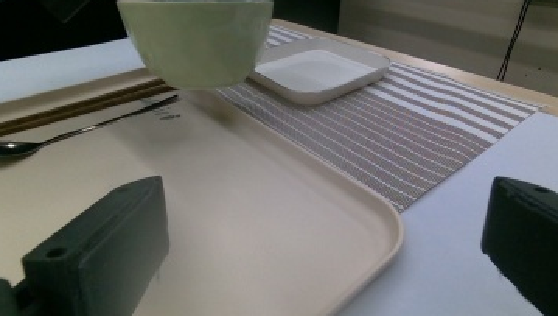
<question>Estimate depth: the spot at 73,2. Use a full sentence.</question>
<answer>The spot at 73,2 sits 0.310 metres from the camera.</answer>
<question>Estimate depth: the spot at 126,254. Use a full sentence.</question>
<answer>The spot at 126,254 sits 0.069 metres from the camera.</answer>
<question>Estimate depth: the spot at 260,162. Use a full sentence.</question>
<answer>The spot at 260,162 sits 0.271 metres from the camera.</answer>
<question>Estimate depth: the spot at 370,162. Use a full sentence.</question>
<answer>The spot at 370,162 sits 0.269 metres from the camera.</answer>
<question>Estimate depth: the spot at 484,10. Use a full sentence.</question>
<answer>The spot at 484,10 sits 1.183 metres from the camera.</answer>
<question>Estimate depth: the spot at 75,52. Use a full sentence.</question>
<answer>The spot at 75,52 sits 0.532 metres from the camera.</answer>
